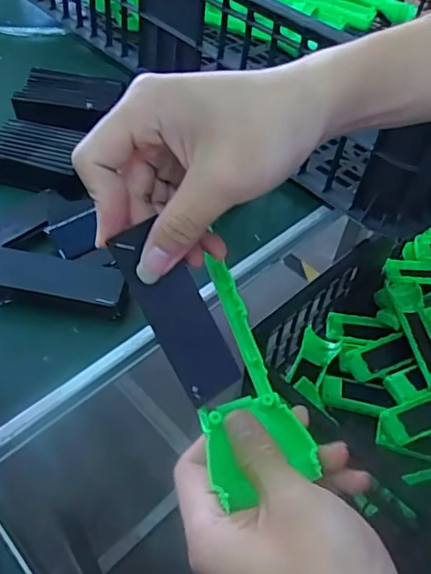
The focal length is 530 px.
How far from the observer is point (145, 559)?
3.042 feet

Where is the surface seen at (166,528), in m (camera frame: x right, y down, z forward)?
(-0.087, 0.421, 0.946)

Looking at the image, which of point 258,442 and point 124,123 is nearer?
point 124,123

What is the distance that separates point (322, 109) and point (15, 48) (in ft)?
1.63

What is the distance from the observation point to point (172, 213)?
23.2 cm

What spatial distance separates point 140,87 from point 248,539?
0.20 meters

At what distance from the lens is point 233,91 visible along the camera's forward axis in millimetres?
224

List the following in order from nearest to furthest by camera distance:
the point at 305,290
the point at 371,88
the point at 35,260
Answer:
1. the point at 371,88
2. the point at 35,260
3. the point at 305,290

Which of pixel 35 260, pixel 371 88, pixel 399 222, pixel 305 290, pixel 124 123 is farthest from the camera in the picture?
pixel 305 290

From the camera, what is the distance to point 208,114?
0.22 m

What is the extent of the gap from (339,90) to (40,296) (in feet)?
0.74

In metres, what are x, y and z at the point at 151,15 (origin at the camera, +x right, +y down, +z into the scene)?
(-0.063, -0.267, 0.499)

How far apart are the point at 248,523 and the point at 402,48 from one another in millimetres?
235

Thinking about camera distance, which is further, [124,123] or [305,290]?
[305,290]

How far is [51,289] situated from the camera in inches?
13.67

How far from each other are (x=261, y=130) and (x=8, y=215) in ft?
0.85

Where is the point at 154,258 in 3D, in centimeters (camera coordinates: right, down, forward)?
(-2.8, -1.3, 24.0)

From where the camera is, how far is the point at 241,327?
0.925 ft

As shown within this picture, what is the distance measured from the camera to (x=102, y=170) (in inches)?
8.94

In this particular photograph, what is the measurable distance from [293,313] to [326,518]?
17.54 inches

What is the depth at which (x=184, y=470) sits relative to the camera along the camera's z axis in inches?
10.25

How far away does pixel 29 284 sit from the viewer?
1.137 feet

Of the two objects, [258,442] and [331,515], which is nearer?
[331,515]
